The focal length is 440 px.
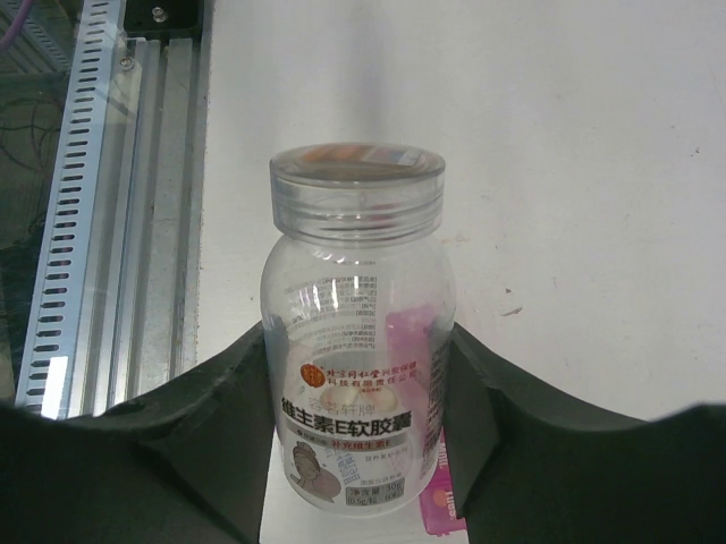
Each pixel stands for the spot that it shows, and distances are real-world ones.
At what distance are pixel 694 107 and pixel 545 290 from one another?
223 millimetres

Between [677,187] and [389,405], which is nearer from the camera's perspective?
[389,405]

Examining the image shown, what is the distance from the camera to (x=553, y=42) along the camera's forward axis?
15.72 inches

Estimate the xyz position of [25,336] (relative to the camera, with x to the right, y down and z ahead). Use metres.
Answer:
(-0.253, 0.045, 0.325)

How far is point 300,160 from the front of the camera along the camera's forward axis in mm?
93

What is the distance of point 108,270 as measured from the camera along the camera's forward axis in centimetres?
33.8

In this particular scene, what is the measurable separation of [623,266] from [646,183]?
7.8cm

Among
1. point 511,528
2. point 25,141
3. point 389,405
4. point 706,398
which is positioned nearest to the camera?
point 511,528

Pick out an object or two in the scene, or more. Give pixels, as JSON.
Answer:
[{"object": "clear vial", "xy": [357, 341]}]

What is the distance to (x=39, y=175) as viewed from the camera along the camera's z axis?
0.367m

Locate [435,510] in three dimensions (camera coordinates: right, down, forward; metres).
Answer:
(0.042, 0.141, 0.263)

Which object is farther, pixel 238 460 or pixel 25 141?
pixel 25 141

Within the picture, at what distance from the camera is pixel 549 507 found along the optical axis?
63mm

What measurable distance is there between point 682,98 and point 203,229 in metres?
0.421

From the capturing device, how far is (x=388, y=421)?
10.2 cm

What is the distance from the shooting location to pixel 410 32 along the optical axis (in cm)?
40.4

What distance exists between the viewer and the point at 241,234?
0.344 m

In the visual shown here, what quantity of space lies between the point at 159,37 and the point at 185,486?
0.454m
